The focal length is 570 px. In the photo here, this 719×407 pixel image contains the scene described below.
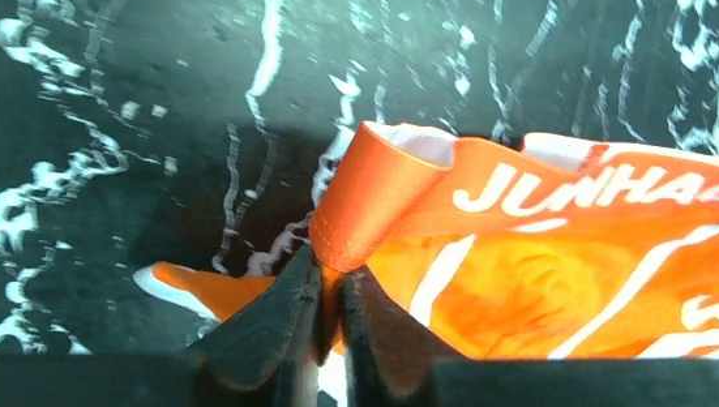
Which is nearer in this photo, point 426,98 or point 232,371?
point 232,371

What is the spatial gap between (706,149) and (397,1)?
198mm

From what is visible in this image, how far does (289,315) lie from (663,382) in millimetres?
71

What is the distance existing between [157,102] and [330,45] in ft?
0.258

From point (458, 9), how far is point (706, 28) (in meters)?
0.144

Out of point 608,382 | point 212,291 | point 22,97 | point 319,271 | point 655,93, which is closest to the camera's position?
point 608,382

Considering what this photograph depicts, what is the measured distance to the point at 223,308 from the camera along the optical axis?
25.3cm

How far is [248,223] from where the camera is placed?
257 millimetres

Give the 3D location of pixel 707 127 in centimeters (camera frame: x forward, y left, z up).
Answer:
(31.7, -19.3, 4.2)

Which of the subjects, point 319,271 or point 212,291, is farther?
point 212,291

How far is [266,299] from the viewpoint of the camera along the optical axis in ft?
0.344

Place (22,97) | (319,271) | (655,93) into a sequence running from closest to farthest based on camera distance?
(319,271), (22,97), (655,93)

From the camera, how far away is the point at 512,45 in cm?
27.2

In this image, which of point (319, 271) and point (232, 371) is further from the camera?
point (319, 271)

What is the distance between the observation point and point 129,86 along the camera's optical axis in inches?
8.99

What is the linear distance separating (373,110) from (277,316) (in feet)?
0.580

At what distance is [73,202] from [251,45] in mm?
101

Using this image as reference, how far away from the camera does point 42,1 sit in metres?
0.212

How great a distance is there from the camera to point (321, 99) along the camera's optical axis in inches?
9.94

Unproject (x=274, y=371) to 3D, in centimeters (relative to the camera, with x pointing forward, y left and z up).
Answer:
(7.2, 1.1, -2.1)

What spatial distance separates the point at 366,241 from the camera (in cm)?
12.9

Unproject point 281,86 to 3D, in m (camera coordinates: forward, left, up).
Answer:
(0.246, 0.034, 0.051)

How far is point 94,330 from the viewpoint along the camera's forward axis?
24.8cm
